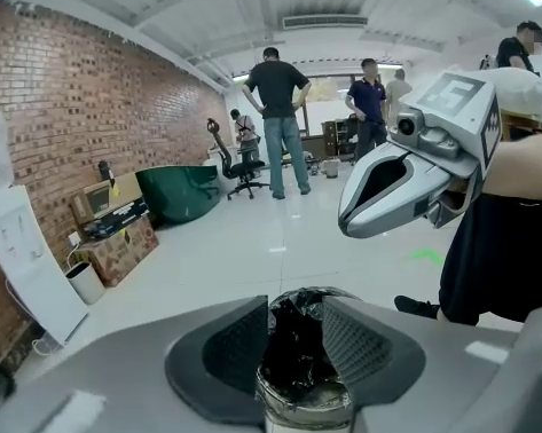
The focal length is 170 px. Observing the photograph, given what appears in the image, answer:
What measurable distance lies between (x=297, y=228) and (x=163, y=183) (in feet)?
4.55

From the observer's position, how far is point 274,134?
1.81 meters

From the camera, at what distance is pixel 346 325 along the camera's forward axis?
87 millimetres

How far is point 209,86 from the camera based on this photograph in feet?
12.02

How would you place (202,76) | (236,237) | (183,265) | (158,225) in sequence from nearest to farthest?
(183,265)
(236,237)
(158,225)
(202,76)

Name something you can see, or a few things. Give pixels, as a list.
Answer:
- wastebasket (307,432)
- trash bag (293,341)

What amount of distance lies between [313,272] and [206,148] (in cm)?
353.5

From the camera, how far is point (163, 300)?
842 mm

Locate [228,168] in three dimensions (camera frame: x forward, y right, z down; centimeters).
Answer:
(239.6, -60.7, -67.0)

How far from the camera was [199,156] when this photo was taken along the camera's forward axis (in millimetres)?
3216

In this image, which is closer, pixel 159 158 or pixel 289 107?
pixel 289 107

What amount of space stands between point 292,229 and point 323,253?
393 millimetres

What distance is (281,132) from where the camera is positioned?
1816mm

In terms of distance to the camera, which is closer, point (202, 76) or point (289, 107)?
point (289, 107)

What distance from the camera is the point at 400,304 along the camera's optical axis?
0.50 m

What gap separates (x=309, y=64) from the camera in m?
3.84

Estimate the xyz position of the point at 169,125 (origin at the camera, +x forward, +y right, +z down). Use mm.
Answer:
(2334, -1603, -1387)

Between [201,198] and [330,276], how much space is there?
1.75 metres
